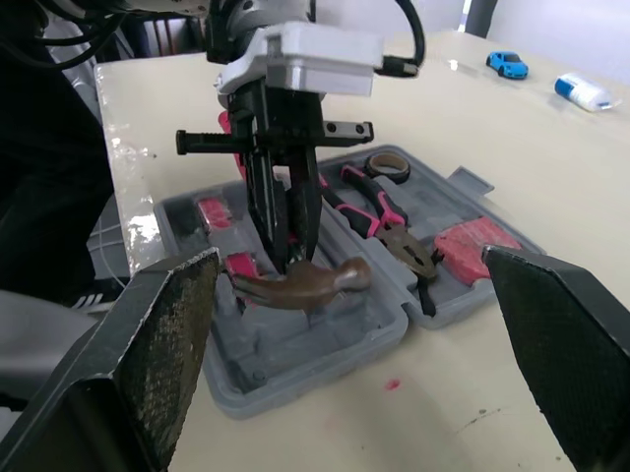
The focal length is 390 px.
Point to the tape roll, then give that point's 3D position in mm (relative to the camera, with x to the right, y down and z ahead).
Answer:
(387, 166), at (70, -66, 366)

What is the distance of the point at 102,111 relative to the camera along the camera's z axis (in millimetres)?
504

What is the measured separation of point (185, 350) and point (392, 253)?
0.713 ft

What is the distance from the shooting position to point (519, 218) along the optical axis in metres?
0.318

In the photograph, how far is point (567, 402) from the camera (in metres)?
0.070

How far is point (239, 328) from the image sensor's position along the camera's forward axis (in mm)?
229

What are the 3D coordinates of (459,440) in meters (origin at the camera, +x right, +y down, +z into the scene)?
(0.074, 0.104, 0.193)

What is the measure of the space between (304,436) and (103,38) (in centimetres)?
30.3

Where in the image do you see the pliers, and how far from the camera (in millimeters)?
[379, 211], 313 millimeters

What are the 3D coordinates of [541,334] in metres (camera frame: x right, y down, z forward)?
(0.046, 0.020, 0.077)

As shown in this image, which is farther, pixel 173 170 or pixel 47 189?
pixel 47 189

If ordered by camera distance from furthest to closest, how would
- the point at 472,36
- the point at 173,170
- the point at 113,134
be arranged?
1. the point at 472,36
2. the point at 113,134
3. the point at 173,170

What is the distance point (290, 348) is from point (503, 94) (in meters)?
0.508

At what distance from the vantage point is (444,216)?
0.309 m

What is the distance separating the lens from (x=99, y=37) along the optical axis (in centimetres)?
28.5

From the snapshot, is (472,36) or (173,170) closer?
(173,170)

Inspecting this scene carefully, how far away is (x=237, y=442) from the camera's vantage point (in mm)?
189

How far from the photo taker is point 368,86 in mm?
167

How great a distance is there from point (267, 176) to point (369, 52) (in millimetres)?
86
